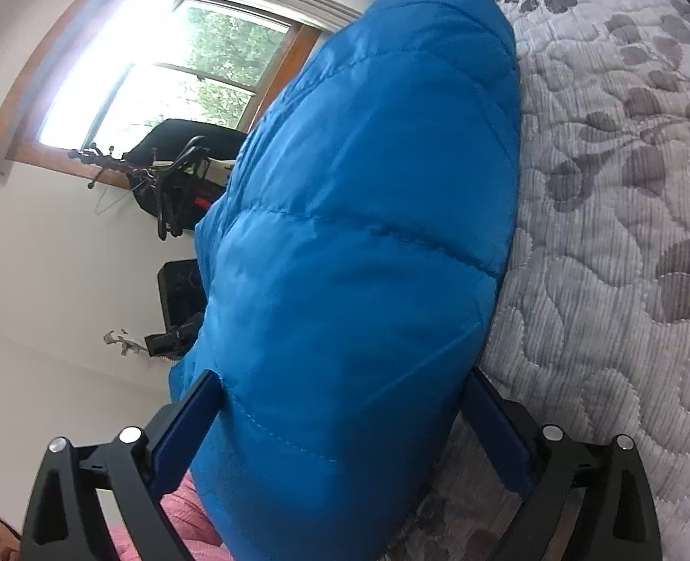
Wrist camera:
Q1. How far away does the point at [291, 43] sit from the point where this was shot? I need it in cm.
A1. 154.8 centimeters

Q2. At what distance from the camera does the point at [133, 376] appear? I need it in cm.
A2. 114.8 centimeters

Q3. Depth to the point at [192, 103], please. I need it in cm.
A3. 138.3 centimeters

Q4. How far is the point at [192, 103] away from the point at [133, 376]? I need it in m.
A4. 1.557 meters

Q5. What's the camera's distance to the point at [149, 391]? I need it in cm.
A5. 119.0 centimeters

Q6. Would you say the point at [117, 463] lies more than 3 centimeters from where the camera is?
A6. yes

